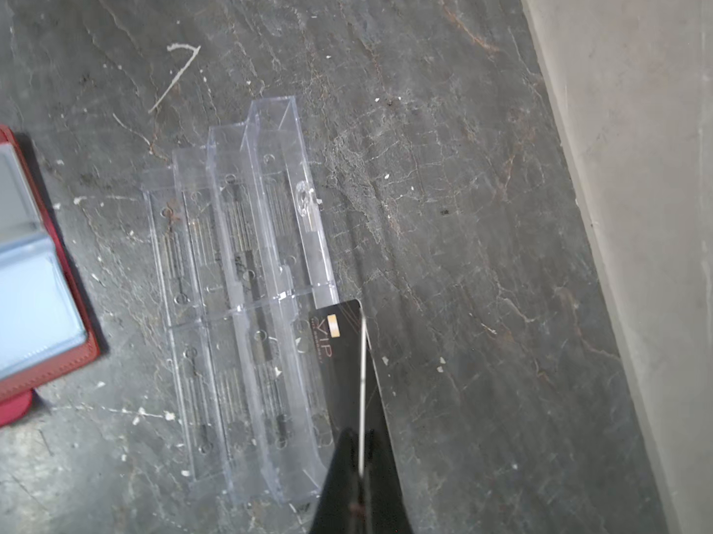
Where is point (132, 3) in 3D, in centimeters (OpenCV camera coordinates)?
(-18.1, -20.0, 26.4)

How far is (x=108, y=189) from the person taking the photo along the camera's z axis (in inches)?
9.50

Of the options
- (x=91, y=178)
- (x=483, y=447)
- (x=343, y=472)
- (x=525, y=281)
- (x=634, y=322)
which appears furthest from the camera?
(x=634, y=322)

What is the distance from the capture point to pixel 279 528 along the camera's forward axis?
0.241m

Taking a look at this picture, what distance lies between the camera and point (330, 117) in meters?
0.297

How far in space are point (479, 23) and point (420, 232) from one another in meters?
0.248

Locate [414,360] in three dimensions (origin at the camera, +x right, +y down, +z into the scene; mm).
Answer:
(50, 75, 286)

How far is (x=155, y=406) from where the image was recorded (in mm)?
231

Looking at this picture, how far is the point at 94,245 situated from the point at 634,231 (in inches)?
19.48

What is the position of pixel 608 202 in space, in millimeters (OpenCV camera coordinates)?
(285, -69, 367)

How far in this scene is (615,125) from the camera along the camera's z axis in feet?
1.141

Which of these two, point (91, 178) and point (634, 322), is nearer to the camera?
point (91, 178)

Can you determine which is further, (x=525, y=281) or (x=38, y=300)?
(x=525, y=281)

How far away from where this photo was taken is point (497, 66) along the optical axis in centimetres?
36.1

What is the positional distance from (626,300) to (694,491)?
0.187 meters

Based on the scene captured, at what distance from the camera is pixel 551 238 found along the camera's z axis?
0.347 m

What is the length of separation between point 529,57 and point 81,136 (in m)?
0.447

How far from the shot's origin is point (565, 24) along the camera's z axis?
0.376 meters

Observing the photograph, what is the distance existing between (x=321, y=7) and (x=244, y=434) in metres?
0.356

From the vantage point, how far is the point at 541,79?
37.8cm

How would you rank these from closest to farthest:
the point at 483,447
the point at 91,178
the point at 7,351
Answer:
the point at 7,351
the point at 91,178
the point at 483,447

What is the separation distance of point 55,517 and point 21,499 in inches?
0.85

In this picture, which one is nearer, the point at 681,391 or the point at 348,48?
the point at 348,48
